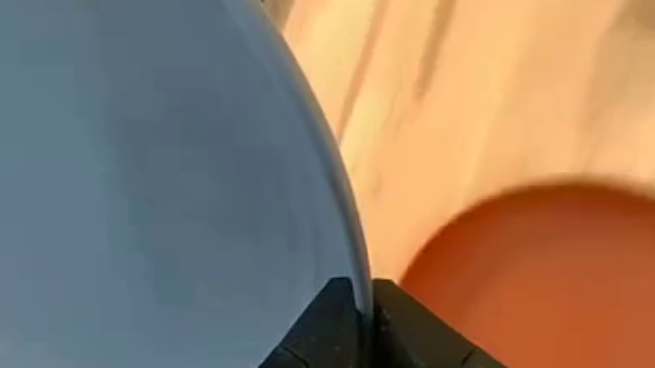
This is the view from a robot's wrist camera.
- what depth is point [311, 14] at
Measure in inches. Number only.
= 15.3
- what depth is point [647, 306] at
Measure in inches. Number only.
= 11.0
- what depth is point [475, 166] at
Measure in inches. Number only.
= 13.0
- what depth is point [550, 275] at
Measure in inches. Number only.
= 11.8
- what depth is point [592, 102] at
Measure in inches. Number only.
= 12.4
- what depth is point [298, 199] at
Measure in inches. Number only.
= 4.3
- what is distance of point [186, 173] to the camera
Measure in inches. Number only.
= 4.8
